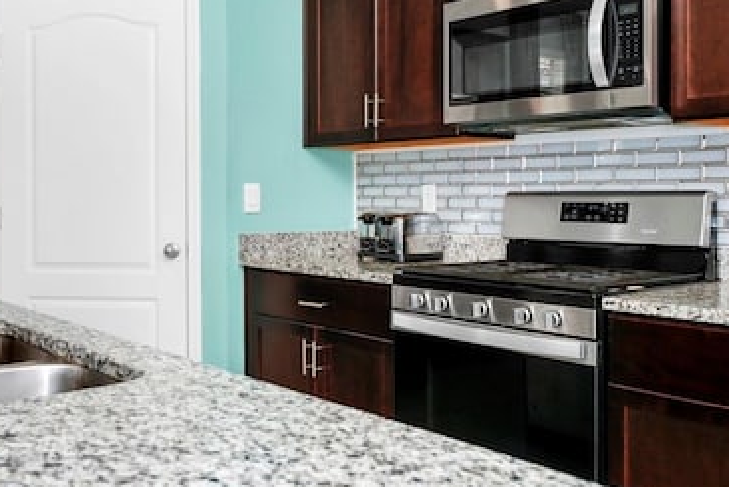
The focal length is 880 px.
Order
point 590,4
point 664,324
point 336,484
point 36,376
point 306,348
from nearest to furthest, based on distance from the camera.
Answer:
point 336,484 → point 36,376 → point 664,324 → point 590,4 → point 306,348

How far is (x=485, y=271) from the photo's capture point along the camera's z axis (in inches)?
106

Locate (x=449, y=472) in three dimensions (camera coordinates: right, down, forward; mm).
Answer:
(76, 205, 813)

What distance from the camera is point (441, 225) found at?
3.48 meters

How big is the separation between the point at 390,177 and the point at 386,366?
1.09 meters

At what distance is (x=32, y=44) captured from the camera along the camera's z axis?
11.2 feet

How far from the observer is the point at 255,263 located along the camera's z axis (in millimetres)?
3437

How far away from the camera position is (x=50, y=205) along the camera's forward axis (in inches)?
135

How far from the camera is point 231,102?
3.42 metres

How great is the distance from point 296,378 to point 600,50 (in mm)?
1580

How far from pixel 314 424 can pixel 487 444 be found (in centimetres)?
166

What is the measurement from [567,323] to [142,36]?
2.06 metres

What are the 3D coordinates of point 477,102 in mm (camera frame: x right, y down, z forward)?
(358, -451, 2813)

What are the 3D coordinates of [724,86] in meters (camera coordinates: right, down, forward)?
(0.91, -0.40, 2.29)

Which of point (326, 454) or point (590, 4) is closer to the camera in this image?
point (326, 454)

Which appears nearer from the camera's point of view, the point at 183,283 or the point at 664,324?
the point at 664,324

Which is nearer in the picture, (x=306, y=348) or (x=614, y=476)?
(x=614, y=476)

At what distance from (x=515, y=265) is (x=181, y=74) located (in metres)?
1.49

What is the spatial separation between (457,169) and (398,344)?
36.0 inches

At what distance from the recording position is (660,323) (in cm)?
211

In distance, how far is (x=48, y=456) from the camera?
2.74 feet

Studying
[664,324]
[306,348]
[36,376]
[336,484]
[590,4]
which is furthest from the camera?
[306,348]

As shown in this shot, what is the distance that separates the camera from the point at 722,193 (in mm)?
2634
